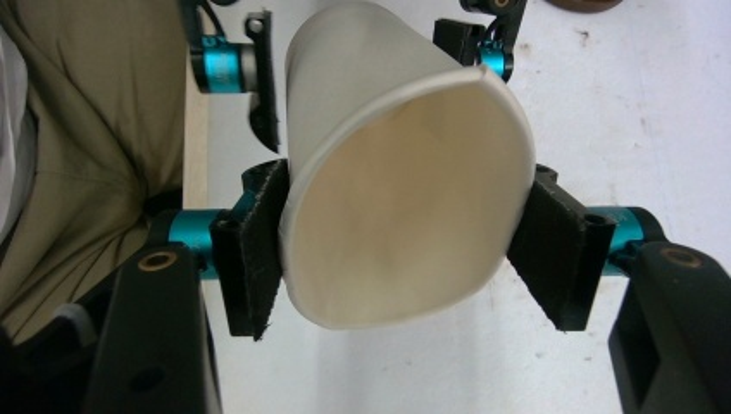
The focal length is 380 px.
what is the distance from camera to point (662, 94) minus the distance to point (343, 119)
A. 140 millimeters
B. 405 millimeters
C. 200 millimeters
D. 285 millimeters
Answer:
C. 200 millimeters
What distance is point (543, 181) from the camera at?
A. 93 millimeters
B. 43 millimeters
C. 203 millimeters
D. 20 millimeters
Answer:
A. 93 millimeters
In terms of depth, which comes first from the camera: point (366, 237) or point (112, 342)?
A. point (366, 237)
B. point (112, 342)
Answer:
B. point (112, 342)
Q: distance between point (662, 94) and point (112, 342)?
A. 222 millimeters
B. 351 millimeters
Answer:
B. 351 millimeters
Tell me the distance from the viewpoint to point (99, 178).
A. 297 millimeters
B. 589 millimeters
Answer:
A. 297 millimeters
